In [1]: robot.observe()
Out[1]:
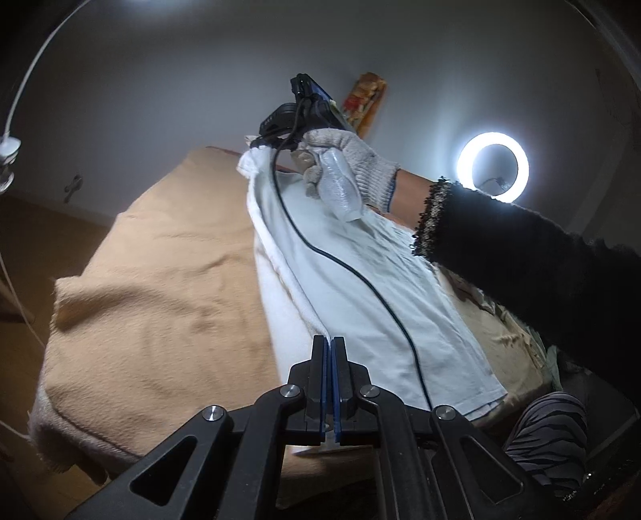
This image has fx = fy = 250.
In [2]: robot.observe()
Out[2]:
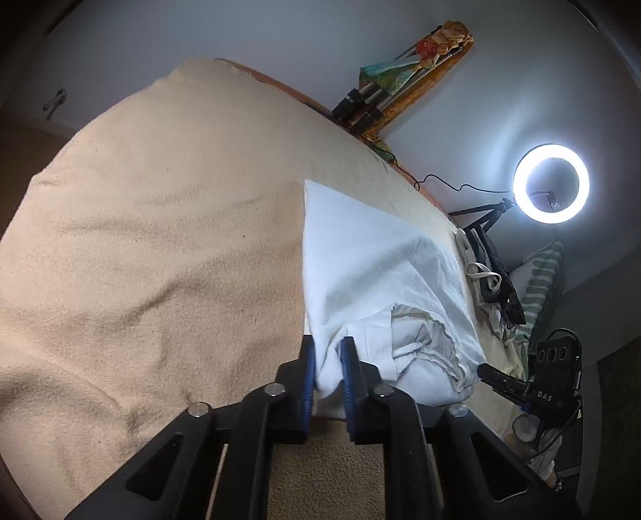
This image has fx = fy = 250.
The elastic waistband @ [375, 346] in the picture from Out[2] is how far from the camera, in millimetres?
147
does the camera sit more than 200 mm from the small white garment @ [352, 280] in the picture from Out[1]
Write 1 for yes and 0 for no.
1
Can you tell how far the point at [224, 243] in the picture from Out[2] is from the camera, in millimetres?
144
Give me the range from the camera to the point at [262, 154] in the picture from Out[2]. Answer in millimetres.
208
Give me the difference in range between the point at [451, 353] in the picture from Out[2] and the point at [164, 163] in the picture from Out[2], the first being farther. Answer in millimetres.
47
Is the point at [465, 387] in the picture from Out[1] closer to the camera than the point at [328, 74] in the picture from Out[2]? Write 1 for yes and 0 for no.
1
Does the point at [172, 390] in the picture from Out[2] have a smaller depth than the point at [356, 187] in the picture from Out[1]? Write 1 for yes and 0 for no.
1
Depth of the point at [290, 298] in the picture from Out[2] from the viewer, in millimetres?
159
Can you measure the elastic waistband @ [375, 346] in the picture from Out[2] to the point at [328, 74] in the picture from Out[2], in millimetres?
474
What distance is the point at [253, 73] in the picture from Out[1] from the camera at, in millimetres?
420
